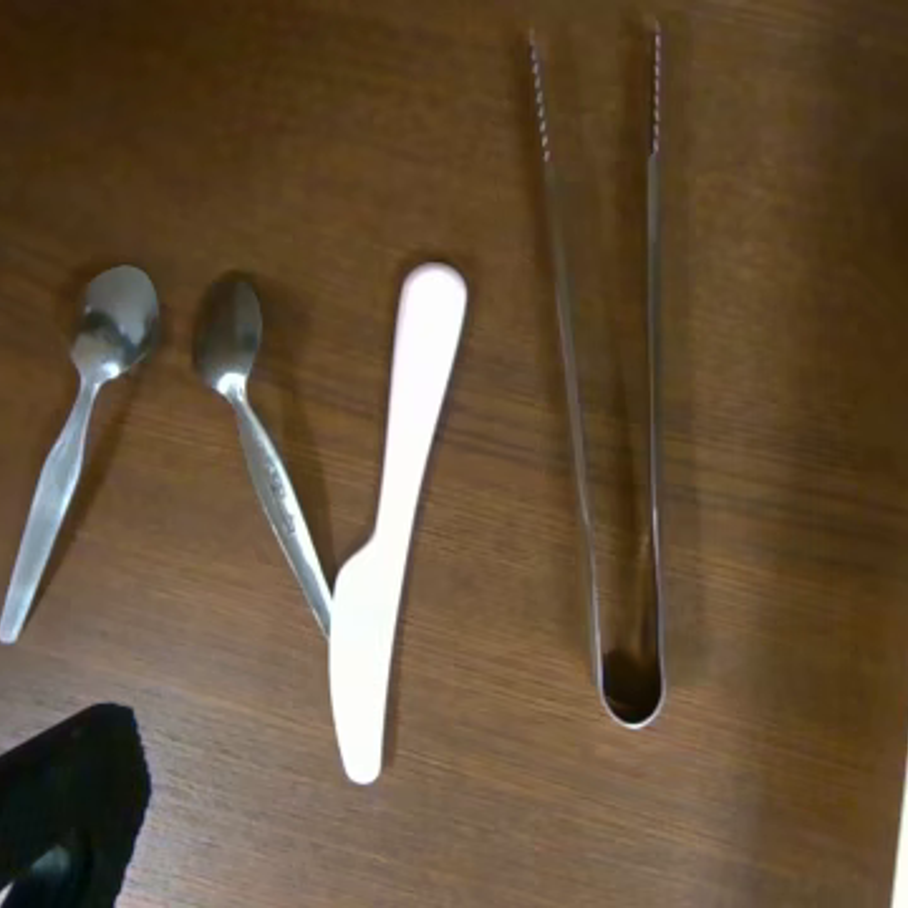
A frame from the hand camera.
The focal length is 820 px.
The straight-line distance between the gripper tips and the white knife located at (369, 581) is 7.5 in.
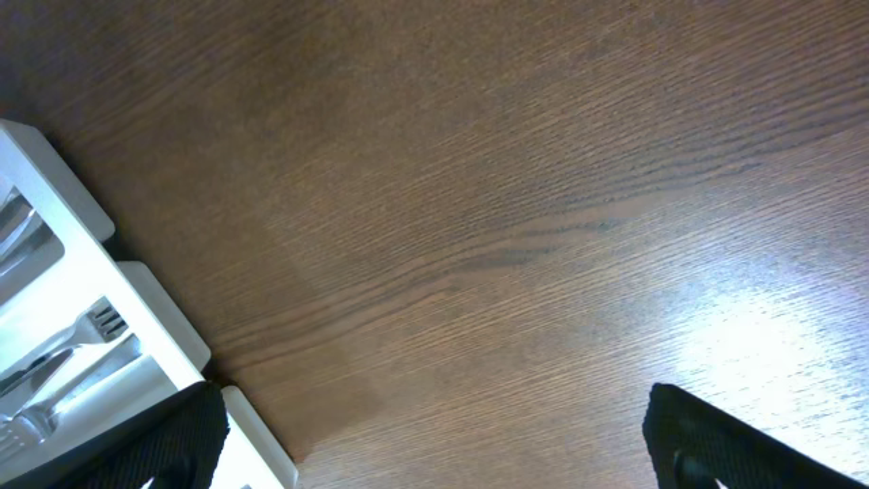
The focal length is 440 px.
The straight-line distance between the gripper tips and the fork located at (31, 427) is 15.7 in.
